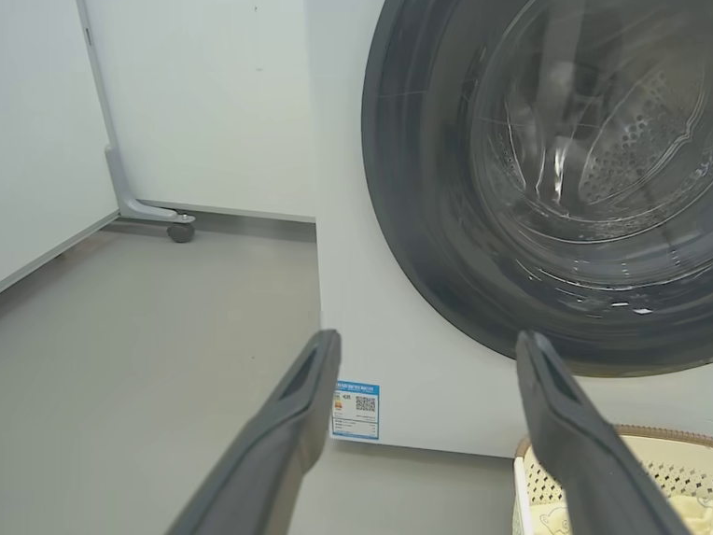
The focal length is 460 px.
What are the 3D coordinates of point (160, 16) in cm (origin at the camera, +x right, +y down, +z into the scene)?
(-41.1, -53.4, 104.6)

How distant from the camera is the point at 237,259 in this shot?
1.16 meters

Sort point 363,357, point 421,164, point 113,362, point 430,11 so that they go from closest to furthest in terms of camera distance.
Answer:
1. point 430,11
2. point 421,164
3. point 363,357
4. point 113,362

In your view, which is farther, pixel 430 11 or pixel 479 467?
pixel 479 467

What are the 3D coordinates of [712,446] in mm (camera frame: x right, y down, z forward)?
(412, 210, 475)

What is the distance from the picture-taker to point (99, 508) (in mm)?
605

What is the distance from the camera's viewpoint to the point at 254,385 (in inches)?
30.86

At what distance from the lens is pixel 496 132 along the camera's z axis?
434 mm

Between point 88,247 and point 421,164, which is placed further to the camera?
point 88,247

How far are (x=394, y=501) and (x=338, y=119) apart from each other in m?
0.47

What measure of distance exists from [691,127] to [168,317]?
35.88 inches

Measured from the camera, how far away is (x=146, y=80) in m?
1.12

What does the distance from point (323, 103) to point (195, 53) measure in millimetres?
790

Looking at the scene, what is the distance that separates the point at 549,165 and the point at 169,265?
92.3 centimetres

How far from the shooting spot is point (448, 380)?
1.809 ft

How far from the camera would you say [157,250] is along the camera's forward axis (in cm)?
120.7

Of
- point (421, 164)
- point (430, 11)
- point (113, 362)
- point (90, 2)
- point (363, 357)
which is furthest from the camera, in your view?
point (90, 2)

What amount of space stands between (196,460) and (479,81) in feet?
1.95

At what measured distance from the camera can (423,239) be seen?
17.06 inches

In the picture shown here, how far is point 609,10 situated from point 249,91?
86.5 centimetres

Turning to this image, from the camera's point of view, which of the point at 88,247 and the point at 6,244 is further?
the point at 88,247

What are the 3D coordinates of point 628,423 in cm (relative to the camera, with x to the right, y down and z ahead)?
(34.0, 19.7, 53.3)

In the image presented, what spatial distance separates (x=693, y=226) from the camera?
42.7 cm
